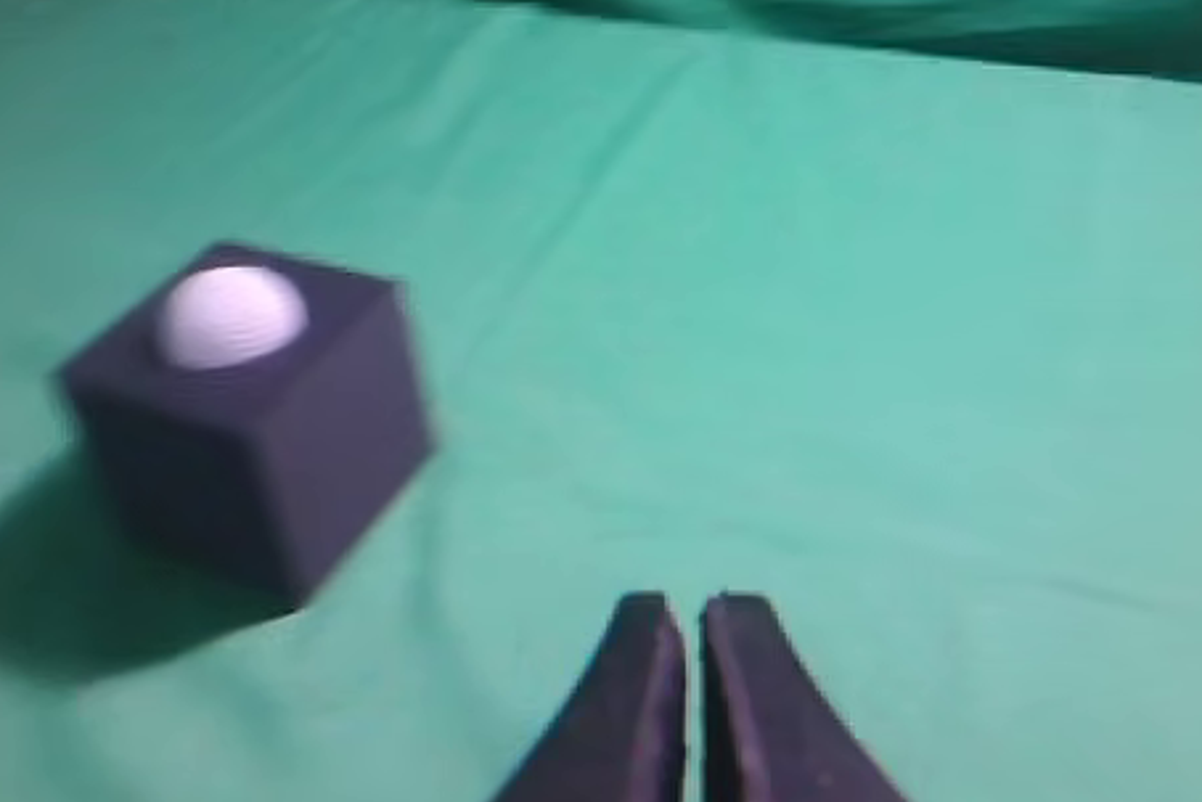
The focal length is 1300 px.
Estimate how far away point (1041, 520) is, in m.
0.45
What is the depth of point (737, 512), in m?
0.46
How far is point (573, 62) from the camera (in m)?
0.76
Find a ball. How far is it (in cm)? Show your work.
Location: (229, 313)
Edges: (232, 268), (232, 366)
Size in the image = 366 - 268 = 98 px
Real size ≈ 3.3 cm
Distance from the camera = focal length * real size / size in the image = 1300 * 3.3 / 98 = 43.8 cm
